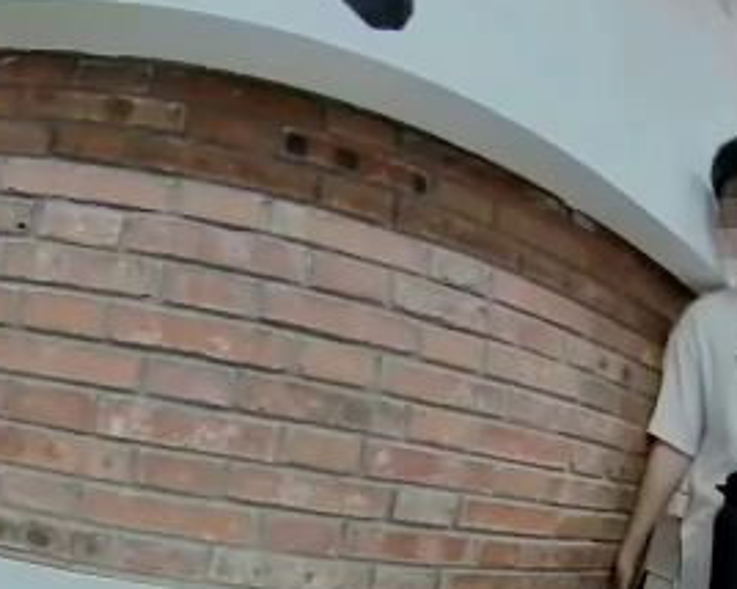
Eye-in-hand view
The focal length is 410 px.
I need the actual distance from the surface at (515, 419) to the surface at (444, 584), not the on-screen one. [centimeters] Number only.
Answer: 28.1
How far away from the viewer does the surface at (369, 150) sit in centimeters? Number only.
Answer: 65.1
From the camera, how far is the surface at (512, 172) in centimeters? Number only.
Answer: 77.5
